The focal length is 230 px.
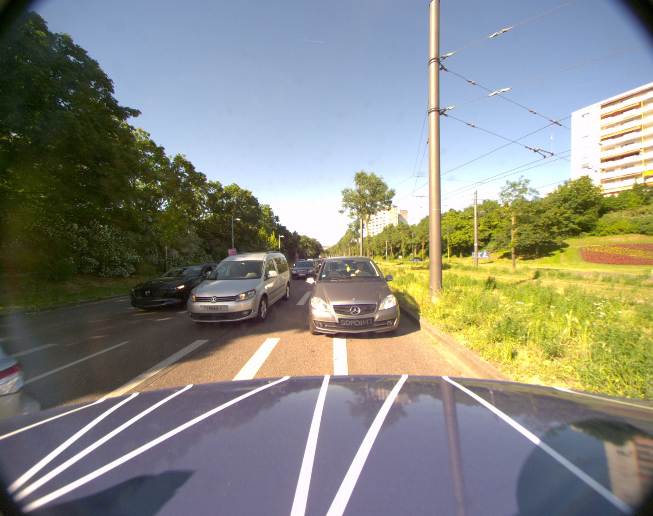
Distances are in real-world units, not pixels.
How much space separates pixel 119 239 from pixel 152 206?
4936mm

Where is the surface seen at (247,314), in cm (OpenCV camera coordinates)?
(-181, 122, 517)

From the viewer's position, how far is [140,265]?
1671cm

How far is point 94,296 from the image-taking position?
10.9 metres

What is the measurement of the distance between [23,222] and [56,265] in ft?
9.05

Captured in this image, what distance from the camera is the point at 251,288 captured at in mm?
5678

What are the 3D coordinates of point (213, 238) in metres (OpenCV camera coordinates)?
(-14.12, -2.72, 28.41)

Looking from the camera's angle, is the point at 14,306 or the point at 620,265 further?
the point at 620,265

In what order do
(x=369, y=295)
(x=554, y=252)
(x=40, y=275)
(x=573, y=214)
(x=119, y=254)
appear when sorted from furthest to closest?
(x=573, y=214), (x=554, y=252), (x=119, y=254), (x=40, y=275), (x=369, y=295)

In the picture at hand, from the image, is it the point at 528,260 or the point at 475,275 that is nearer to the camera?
the point at 475,275

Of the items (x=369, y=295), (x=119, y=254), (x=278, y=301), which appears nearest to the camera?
(x=369, y=295)

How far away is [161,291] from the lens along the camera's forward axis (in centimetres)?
707

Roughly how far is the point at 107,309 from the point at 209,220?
87.1 feet

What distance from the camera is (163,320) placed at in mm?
6824

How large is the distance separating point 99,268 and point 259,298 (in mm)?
15198

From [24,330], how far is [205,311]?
572 centimetres

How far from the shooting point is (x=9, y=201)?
8.76 metres

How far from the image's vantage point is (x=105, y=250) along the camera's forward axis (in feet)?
49.5

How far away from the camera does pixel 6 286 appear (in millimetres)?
9974

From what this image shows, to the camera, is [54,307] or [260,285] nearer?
[260,285]

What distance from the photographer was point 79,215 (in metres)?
15.2

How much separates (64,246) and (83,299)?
584cm

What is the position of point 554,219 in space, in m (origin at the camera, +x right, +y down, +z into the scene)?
(31.02, -5.56, 31.35)
